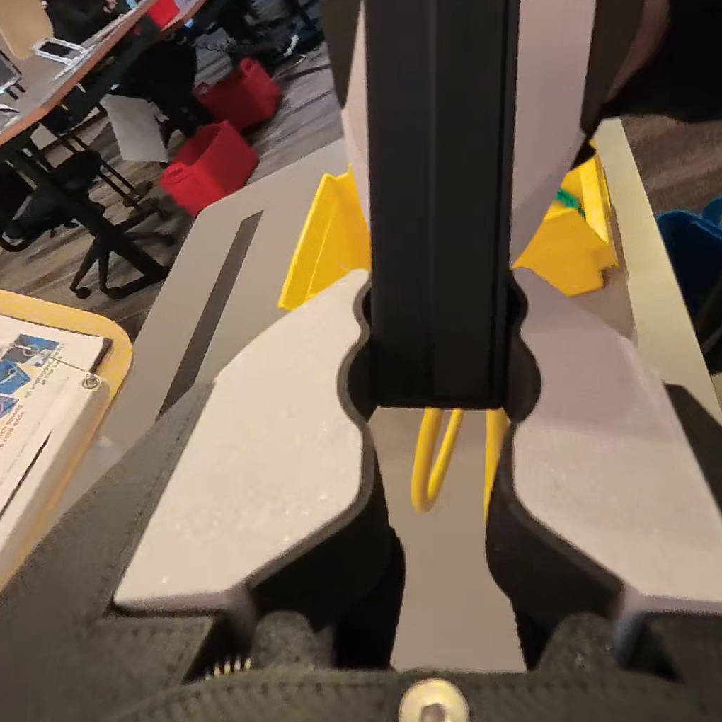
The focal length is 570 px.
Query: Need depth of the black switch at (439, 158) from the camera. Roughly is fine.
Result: roughly 9 cm
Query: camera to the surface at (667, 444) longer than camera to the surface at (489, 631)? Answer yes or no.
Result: no
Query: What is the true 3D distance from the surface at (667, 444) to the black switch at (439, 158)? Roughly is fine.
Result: roughly 6 cm
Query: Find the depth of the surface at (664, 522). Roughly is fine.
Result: roughly 7 cm
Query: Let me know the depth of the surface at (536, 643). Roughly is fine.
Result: roughly 34 cm
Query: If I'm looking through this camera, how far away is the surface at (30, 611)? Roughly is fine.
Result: roughly 7 cm
